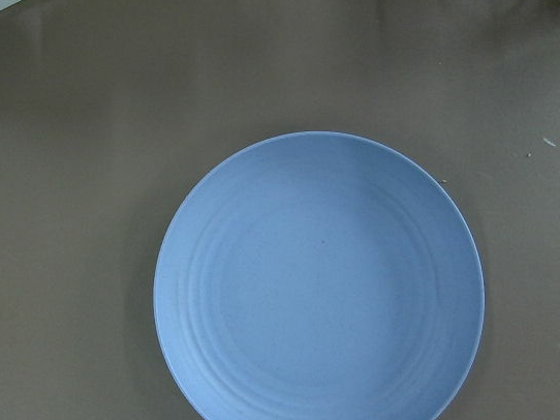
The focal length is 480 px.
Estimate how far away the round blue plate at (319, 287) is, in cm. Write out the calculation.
Actual size ≈ 22.8 cm
Opposite edges: (154, 298), (483, 298)
Apparent size = 483 − 154 = 329 px
Depth = focal length × actual size ÷ apparent size = 480 × 22.8 ÷ 329 = 33.3 cm
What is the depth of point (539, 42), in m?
0.367
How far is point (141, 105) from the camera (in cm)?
35.8
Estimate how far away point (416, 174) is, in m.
0.339
